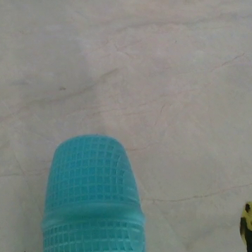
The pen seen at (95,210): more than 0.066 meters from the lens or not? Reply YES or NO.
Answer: YES
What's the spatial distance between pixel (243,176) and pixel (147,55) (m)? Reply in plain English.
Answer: The distance is about 0.11 meters.
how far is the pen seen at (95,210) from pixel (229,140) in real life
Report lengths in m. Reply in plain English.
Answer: About 0.11 meters.
